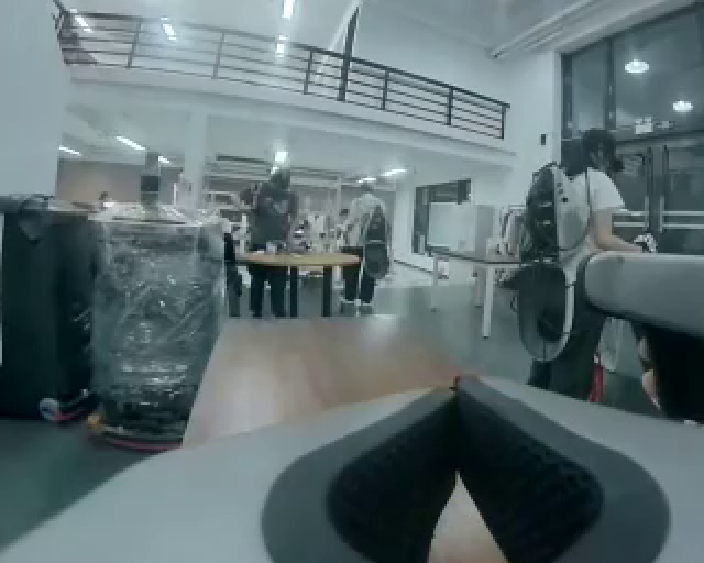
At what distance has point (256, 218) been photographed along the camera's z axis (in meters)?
3.040

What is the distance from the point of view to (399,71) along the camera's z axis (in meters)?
4.626

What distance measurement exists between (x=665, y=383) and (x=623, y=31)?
638.5 cm

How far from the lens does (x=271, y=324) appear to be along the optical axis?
42.78 inches

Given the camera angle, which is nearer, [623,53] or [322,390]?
[322,390]

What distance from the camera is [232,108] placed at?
408.0 centimetres

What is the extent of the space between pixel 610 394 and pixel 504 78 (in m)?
6.323

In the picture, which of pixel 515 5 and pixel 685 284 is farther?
pixel 515 5

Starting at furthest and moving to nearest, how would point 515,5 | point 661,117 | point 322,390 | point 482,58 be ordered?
1. point 482,58
2. point 515,5
3. point 661,117
4. point 322,390

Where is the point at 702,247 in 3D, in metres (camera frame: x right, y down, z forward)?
(4.308, -0.231, 2.667)

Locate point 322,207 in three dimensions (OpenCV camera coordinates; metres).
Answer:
(-0.503, -1.167, 5.386)

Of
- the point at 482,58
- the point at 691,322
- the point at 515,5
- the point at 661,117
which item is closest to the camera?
the point at 691,322

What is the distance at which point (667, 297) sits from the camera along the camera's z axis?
88 mm

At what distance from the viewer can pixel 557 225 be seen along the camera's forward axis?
114.9 centimetres

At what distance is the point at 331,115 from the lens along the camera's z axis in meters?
4.478

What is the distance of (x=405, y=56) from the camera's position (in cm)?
495.8

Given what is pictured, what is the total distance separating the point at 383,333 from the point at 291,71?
15.965 feet

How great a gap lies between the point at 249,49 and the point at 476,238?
5047 mm

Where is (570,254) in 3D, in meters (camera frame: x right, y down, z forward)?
(0.864, -0.086, 1.133)

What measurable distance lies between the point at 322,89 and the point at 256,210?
2821 mm

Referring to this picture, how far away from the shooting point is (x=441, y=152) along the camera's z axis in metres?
5.213

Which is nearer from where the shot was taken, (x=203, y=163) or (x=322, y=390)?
(x=322, y=390)

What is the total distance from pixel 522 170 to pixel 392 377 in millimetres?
5946
